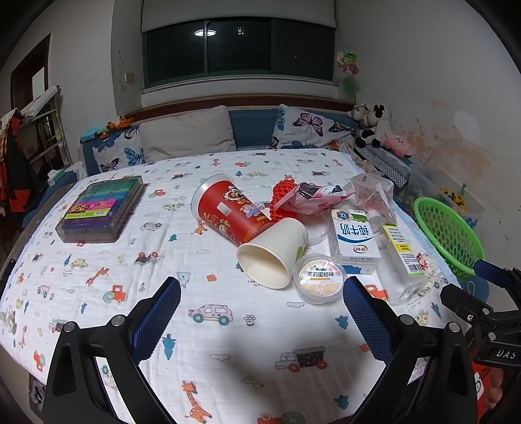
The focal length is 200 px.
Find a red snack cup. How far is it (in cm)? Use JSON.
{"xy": [218, 204], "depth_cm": 28.6}
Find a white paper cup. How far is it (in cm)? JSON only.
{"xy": [270, 270], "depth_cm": 27.0}
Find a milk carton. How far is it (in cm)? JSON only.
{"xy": [353, 246], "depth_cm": 25.3}
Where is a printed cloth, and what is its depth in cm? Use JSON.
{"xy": [281, 355], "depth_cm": 18.2}
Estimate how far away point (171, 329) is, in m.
0.199
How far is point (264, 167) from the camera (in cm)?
53.9
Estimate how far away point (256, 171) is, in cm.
51.9
